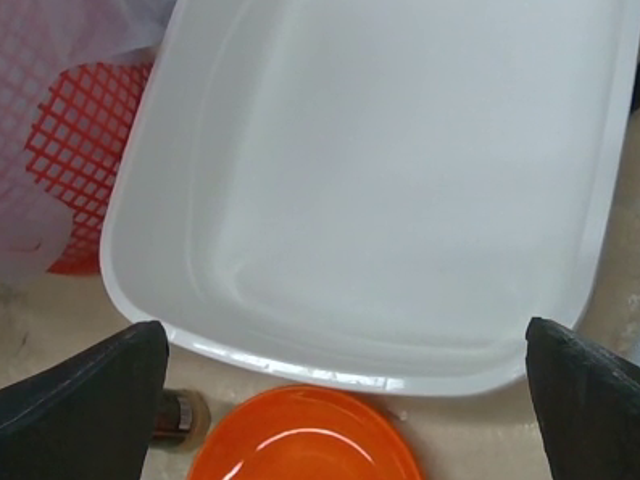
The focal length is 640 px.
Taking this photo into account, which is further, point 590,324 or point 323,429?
point 323,429

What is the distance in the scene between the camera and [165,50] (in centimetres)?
41.0

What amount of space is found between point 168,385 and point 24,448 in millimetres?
343

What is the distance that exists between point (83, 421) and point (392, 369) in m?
0.201

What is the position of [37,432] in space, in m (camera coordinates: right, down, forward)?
(-0.040, 0.028, 0.091)

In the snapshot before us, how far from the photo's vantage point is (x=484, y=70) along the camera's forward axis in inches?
15.44

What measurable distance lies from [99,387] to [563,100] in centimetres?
32.5

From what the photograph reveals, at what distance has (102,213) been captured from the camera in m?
0.406

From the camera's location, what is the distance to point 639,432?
8.8 centimetres

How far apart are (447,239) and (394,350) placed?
0.233 ft

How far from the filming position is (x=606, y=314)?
0.315 meters

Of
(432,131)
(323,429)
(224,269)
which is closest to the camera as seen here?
(323,429)

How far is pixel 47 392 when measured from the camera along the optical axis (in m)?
0.101

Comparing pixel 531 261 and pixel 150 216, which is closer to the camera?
pixel 531 261

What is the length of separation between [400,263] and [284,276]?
7.7cm

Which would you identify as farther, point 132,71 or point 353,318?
point 132,71

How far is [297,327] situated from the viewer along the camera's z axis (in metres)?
0.385

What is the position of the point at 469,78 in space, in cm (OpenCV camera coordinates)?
(9.4, -10.1, 39.5)

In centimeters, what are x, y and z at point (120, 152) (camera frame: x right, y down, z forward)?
(-12.3, -5.4, 39.7)

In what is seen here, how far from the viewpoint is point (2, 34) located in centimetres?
30.5

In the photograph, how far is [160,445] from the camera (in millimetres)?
384

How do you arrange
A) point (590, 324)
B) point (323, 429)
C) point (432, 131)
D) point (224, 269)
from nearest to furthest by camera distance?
point (590, 324) → point (323, 429) → point (432, 131) → point (224, 269)

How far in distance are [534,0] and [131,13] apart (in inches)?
9.72
